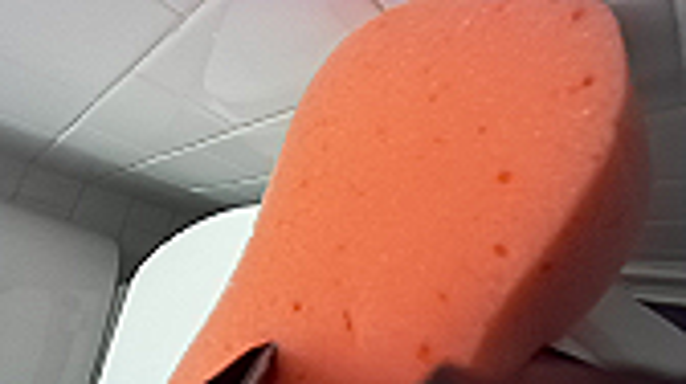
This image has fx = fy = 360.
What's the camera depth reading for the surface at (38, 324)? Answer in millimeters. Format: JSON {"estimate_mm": 366}
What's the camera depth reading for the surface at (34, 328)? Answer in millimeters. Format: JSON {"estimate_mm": 362}
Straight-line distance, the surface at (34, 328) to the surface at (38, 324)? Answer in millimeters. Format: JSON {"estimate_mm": 5}
